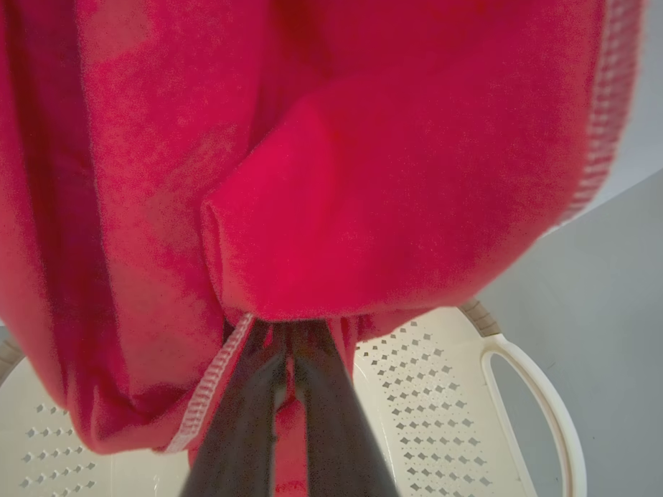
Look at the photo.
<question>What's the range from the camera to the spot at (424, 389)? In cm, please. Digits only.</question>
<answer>25.3</answer>
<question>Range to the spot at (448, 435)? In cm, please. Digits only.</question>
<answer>23.8</answer>
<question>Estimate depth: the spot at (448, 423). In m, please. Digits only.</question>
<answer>0.238</answer>
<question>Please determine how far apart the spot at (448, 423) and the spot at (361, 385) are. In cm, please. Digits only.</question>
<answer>8.2</answer>
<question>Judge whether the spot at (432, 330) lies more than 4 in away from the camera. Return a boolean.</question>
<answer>true</answer>
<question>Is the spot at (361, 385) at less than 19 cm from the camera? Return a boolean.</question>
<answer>false</answer>
